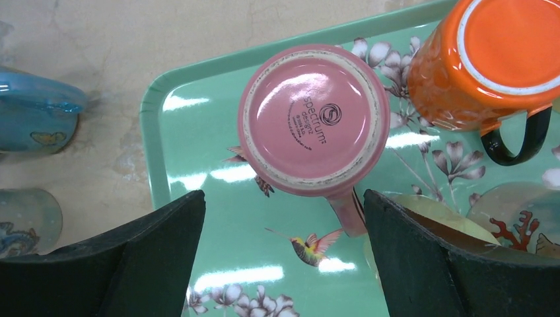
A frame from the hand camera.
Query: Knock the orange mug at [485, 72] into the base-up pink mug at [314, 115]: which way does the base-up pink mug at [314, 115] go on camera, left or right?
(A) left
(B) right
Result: A
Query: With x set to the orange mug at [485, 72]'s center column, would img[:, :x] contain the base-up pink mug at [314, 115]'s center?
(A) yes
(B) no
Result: A
